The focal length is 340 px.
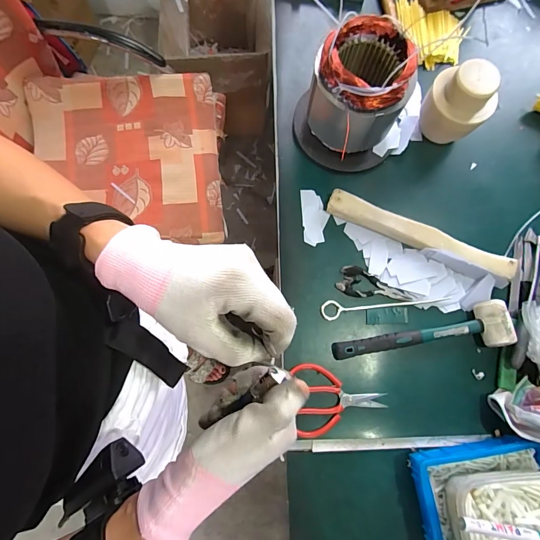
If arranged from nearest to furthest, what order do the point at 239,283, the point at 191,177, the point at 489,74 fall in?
the point at 239,283
the point at 489,74
the point at 191,177

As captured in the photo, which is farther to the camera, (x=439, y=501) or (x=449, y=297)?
(x=449, y=297)

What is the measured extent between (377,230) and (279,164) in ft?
0.715

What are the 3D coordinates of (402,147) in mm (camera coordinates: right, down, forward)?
(248, -229, 646)

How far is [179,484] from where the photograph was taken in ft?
0.759

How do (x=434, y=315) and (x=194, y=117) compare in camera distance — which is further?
(x=194, y=117)

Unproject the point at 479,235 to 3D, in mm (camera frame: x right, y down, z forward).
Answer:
(374, -61, 614)

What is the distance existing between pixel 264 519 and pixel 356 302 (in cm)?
97.8

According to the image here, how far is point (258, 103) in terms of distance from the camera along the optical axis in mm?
1416

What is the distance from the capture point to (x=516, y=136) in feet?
2.214

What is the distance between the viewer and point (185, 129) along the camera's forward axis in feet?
2.812

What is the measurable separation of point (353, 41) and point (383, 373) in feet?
1.722

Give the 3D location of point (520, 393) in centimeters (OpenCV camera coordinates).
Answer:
(39.7, 19.6, 54.6)

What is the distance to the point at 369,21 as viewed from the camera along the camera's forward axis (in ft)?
1.655

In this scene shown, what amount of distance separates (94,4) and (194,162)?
112.7cm

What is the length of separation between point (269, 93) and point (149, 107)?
66.9 centimetres

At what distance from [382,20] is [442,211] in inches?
12.67

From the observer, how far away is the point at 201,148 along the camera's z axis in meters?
0.857

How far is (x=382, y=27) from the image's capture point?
0.510 m

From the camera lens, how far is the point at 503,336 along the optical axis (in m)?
0.533

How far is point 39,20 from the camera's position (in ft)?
2.441

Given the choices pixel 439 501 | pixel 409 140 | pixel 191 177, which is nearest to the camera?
pixel 439 501

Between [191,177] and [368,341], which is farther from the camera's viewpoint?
[191,177]
